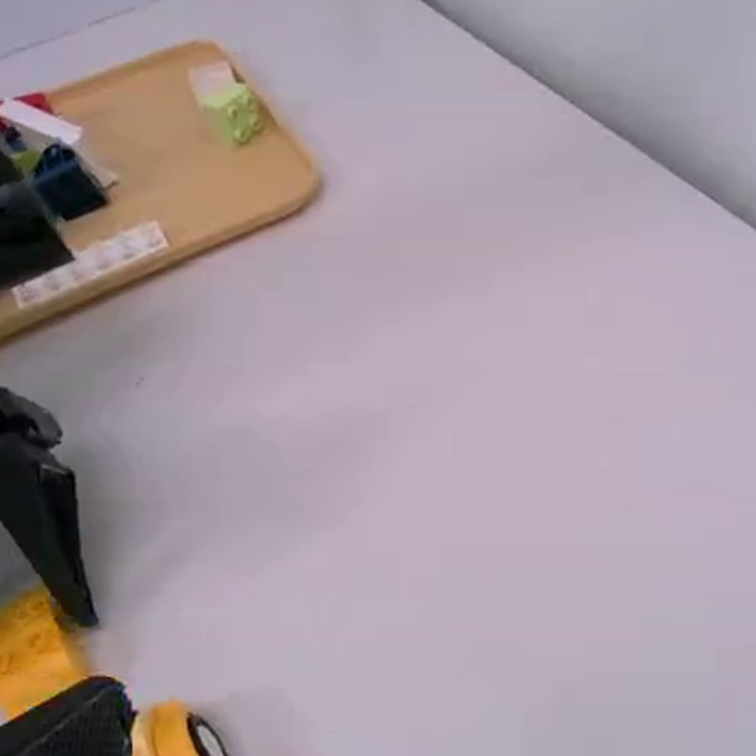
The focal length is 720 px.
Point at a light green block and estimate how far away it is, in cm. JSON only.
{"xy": [232, 109], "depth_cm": 50.4}
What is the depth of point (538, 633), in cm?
29.7
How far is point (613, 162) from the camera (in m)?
0.473
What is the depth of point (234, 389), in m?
0.392
